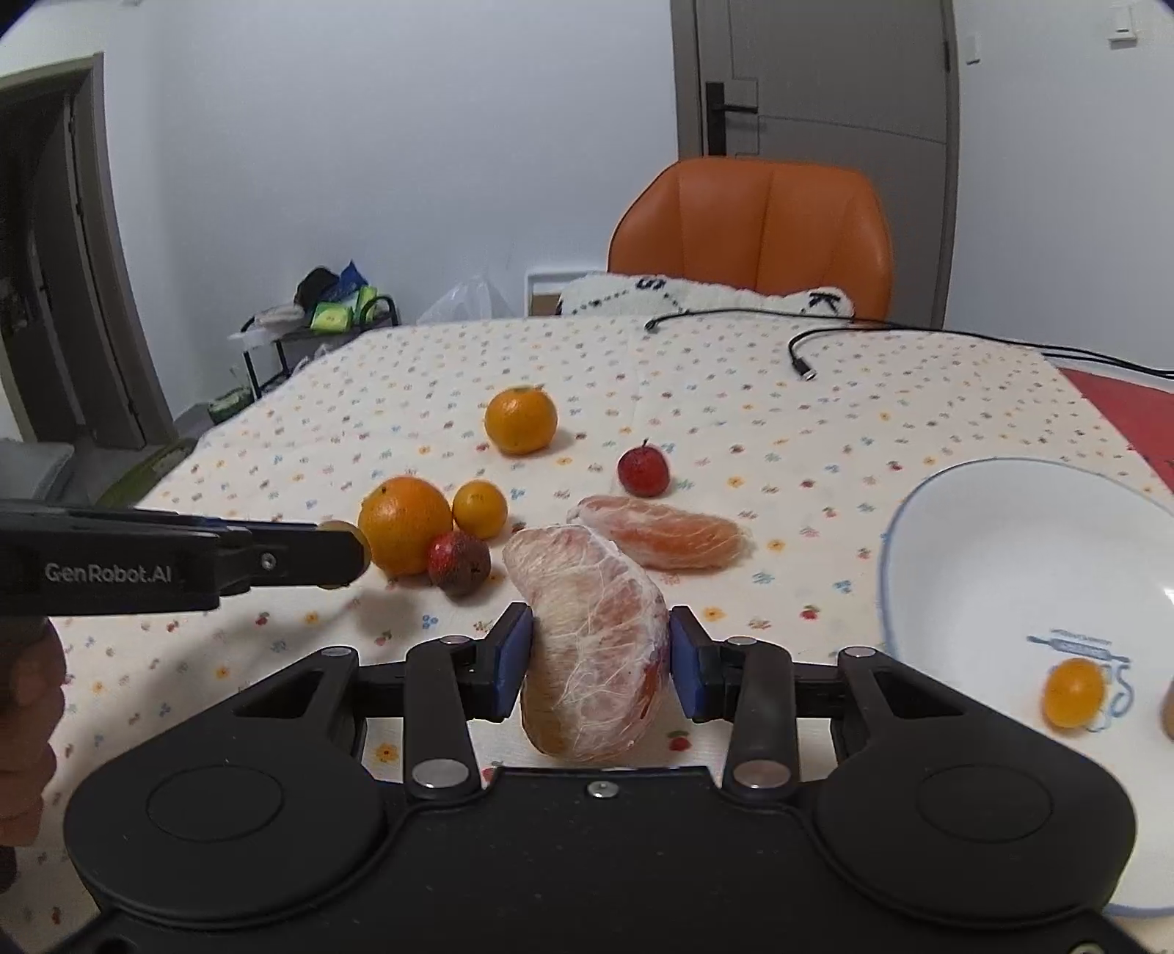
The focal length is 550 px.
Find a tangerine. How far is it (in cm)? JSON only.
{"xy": [521, 420], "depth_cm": 28.6}
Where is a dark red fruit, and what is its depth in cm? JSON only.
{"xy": [459, 563], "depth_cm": 20.2}
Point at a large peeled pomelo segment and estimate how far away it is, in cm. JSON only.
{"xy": [591, 646], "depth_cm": 12.5}
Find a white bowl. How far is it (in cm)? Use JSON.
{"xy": [954, 529], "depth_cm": 18.5}
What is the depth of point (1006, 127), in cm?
90.0
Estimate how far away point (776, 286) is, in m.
0.831
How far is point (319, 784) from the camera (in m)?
0.049
